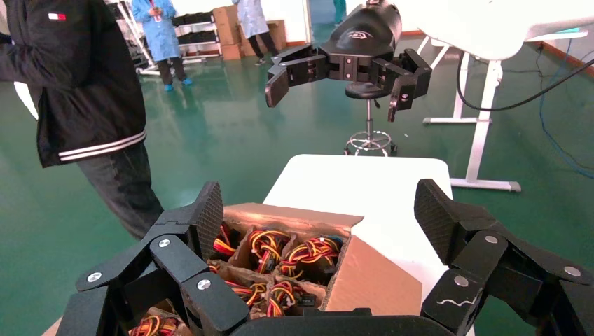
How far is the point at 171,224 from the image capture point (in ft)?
0.391

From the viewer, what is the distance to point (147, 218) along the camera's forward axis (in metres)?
1.117

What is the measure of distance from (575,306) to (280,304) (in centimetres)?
33.1

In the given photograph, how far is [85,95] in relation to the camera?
0.879 metres

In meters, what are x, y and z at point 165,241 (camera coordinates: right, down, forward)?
(-0.046, 0.025, 0.107)

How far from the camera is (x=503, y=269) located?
9.9 cm

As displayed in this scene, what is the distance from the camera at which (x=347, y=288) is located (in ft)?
1.311

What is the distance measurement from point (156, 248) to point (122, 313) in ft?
0.070

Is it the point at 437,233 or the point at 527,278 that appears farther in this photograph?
the point at 437,233

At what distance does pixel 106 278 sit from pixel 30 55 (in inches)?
38.45

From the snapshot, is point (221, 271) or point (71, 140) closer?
point (221, 271)

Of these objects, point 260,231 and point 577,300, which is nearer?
point 577,300

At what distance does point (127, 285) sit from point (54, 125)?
105.1cm

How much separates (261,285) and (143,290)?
35.2 cm

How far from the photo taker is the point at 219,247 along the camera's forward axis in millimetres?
484

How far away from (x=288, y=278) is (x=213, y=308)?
0.371 meters

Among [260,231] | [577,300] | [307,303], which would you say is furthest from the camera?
[260,231]

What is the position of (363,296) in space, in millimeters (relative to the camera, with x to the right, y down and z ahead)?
(86, 166, 402)

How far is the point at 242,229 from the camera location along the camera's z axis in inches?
21.78

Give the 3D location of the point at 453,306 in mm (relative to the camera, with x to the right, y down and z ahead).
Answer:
(39, 34, 76)

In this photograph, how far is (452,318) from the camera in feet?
0.239

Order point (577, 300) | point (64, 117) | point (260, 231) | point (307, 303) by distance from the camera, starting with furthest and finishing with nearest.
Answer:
point (64, 117) > point (260, 231) > point (307, 303) > point (577, 300)

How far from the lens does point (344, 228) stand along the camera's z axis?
485 millimetres
